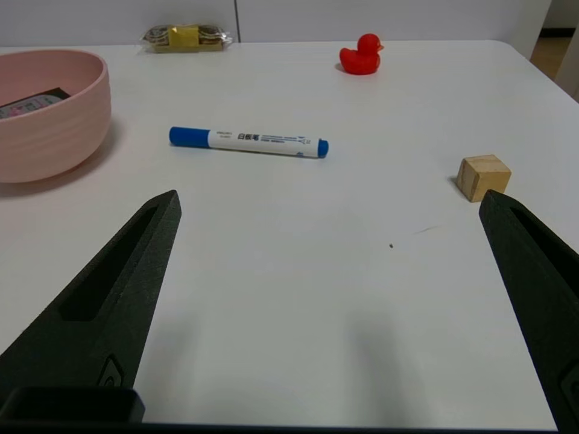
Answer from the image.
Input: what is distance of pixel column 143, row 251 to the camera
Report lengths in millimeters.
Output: 92mm, roughly.
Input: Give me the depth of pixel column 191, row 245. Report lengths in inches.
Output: It's roughly 10.4in from the lens.
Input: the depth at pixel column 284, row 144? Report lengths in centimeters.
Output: Estimated at 33.1cm.
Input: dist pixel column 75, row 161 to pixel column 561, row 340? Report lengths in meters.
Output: Roughly 0.339m in a straight line.
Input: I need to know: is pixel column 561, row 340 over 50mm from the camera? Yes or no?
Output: yes
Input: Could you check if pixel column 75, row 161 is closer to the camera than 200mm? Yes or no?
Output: no
